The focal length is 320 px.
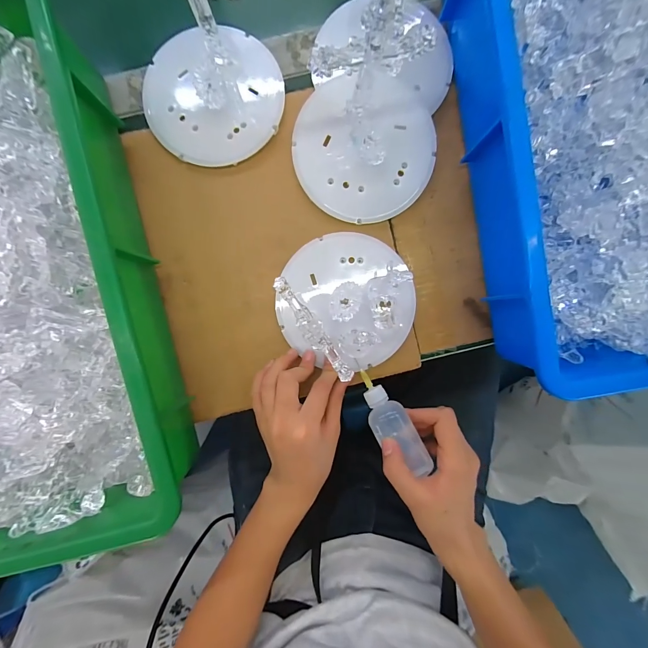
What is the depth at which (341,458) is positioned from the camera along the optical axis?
1.371 ft

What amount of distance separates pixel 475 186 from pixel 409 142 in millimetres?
76

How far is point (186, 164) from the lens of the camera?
30.3 centimetres

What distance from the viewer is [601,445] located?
2.781 ft

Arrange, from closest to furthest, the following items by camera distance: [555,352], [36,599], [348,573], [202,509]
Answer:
1. [555,352]
2. [348,573]
3. [36,599]
4. [202,509]

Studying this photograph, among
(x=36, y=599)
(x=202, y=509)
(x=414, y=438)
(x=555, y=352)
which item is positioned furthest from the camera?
(x=202, y=509)

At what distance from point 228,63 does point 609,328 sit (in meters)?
0.409

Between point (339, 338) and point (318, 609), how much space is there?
0.884 feet

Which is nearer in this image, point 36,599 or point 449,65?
point 449,65

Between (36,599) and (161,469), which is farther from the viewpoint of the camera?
(36,599)

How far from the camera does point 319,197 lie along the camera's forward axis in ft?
0.988

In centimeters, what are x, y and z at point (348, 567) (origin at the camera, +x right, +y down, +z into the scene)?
(2.7, 26.5, 34.6)

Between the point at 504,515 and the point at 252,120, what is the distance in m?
1.368

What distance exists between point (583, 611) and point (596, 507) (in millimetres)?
409

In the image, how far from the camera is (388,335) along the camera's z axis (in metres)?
0.302

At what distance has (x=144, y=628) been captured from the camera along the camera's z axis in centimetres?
60.6

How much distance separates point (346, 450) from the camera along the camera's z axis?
42.1 cm

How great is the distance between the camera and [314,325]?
11.85 inches

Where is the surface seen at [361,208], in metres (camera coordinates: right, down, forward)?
(0.036, -0.110, 0.303)

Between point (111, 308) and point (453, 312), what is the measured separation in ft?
0.954

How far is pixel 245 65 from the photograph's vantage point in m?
0.299

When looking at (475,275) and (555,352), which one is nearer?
(555,352)

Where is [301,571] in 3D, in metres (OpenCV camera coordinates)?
(-0.025, 0.280, 0.360)
